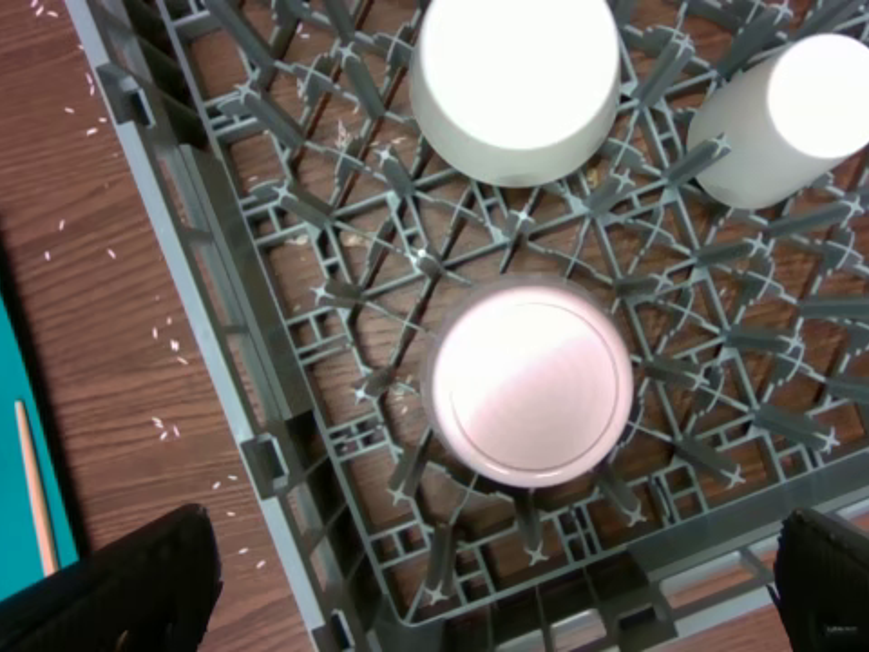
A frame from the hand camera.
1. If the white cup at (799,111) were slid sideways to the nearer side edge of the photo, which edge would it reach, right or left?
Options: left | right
right
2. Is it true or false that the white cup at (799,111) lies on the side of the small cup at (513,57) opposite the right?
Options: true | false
false
